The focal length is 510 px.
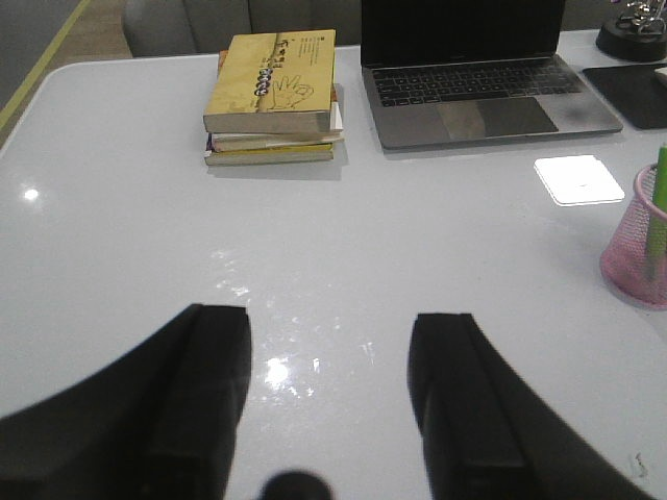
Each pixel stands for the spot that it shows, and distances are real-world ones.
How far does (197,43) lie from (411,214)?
2.348ft

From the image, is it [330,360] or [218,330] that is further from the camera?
[330,360]

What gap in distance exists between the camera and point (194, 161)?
2.038 feet

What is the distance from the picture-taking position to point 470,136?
631mm

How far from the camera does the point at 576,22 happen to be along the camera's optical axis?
1.03m

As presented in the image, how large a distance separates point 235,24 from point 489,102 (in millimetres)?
603

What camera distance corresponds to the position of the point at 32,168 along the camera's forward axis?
618mm

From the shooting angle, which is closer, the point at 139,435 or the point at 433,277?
the point at 139,435

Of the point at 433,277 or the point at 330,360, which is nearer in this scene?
the point at 330,360

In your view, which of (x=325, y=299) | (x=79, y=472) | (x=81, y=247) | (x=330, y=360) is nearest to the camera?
(x=79, y=472)

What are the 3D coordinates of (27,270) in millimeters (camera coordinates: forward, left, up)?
(499, 297, -42)

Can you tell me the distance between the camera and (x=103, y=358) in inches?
16.81

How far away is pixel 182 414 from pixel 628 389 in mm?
416

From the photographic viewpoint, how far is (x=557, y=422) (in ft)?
0.26

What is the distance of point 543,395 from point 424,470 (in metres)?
0.11

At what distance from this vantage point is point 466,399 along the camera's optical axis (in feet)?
0.28

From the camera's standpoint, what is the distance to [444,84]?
724mm

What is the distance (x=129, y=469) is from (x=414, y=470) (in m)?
0.33

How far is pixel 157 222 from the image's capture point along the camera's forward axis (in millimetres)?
545

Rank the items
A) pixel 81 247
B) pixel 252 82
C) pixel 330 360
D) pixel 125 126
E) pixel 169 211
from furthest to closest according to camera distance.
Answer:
pixel 125 126 > pixel 252 82 > pixel 169 211 > pixel 81 247 > pixel 330 360

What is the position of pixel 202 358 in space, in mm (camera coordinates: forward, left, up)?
(96, 25, -25)

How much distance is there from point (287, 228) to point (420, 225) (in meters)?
0.14

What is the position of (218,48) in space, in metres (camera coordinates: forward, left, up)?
(1.065, 0.240, 0.370)
